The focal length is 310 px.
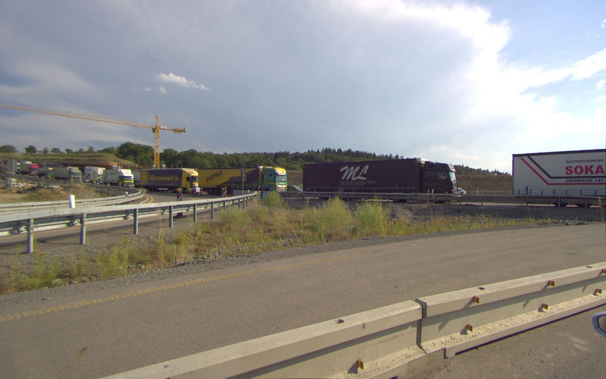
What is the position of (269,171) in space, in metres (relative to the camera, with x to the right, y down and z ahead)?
(-4.64, -2.56, 40.33)

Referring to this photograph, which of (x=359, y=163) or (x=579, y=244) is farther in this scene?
(x=359, y=163)

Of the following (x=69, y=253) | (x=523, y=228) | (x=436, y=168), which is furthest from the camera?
(x=436, y=168)

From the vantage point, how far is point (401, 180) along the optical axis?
3003 cm

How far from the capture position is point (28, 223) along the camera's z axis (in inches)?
259

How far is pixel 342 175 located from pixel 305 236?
2458 cm

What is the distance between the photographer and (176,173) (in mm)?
52968

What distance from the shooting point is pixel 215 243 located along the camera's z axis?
1126 cm

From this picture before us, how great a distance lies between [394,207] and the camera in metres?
24.0

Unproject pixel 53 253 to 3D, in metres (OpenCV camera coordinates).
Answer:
(-6.19, 1.45, 7.65)

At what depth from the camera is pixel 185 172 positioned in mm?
51285

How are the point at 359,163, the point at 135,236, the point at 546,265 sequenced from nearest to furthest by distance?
the point at 546,265
the point at 135,236
the point at 359,163

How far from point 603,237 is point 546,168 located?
1737 centimetres

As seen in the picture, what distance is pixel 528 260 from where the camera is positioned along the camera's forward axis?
6.26 metres

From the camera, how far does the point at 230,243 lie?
438 inches

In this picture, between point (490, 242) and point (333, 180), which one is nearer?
point (490, 242)

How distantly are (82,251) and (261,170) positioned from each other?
109ft

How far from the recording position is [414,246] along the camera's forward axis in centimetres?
749

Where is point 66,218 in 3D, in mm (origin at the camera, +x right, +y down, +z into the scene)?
(-6660, 705, 8669)

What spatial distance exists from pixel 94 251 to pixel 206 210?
10.7 meters

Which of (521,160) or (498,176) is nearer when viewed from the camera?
(521,160)

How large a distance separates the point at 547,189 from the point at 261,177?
3002cm

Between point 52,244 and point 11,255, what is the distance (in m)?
1.27
